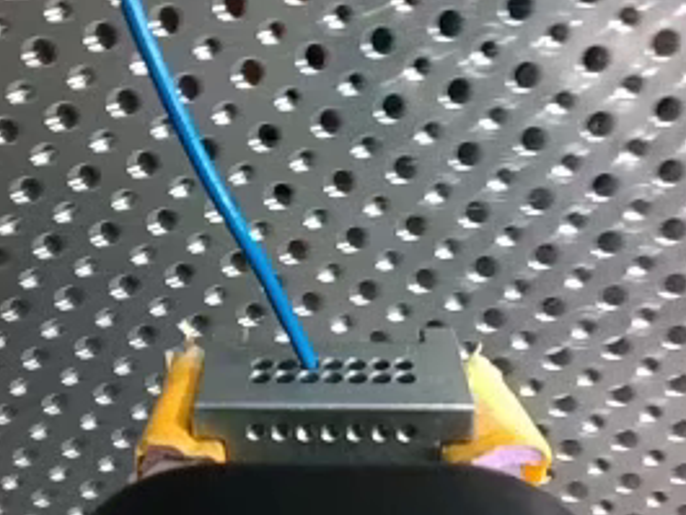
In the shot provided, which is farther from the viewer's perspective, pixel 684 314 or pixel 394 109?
pixel 684 314

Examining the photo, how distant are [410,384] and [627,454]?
0.208 metres

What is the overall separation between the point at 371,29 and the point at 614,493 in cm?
19.5

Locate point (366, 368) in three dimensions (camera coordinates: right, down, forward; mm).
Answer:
(4, 17, 118)

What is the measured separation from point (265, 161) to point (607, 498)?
0.183 m

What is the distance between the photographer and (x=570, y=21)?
9.07 inches

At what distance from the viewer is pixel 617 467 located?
294 millimetres

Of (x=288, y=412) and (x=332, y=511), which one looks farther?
(x=288, y=412)

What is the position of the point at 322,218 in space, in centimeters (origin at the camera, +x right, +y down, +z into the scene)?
(-0.7, -1.3, 25.9)

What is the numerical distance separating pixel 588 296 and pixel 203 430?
185mm

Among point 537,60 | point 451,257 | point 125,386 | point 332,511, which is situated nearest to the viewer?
point 332,511

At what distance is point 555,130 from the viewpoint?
24.3 cm

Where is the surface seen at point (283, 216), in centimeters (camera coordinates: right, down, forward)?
(-2.0, -1.4, 25.6)

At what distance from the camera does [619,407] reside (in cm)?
28.4

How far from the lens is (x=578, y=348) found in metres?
0.274

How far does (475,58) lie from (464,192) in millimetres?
42

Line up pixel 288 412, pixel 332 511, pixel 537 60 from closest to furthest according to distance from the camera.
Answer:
pixel 332 511 < pixel 288 412 < pixel 537 60

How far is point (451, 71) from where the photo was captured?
23.6cm

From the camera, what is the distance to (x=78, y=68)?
0.779ft

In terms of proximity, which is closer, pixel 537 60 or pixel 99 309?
pixel 537 60

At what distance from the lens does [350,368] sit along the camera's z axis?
11.8 centimetres

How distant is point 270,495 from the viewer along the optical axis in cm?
7.9

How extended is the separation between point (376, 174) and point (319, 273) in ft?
0.130
